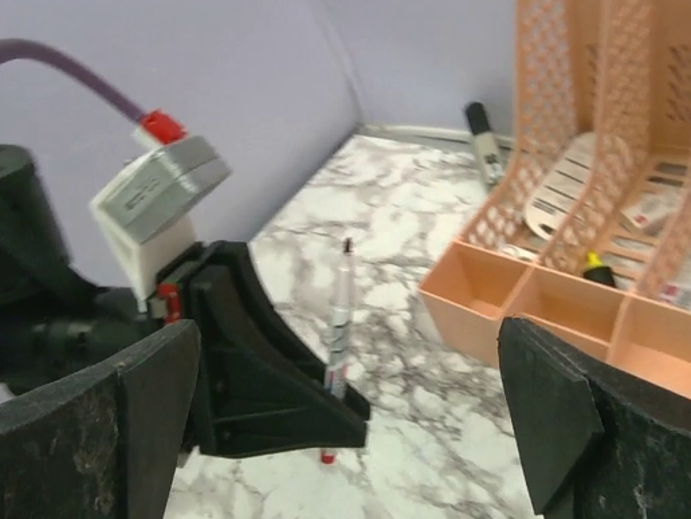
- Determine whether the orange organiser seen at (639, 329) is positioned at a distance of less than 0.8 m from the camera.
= yes
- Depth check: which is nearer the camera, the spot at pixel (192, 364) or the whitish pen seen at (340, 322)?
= spot at pixel (192, 364)
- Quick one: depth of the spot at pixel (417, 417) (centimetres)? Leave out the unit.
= 48.2
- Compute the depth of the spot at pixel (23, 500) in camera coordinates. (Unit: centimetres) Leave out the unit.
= 7.4
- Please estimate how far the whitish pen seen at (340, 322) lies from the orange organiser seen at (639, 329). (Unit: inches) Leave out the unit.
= 10.6
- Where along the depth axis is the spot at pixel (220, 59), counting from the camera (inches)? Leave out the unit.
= 27.8
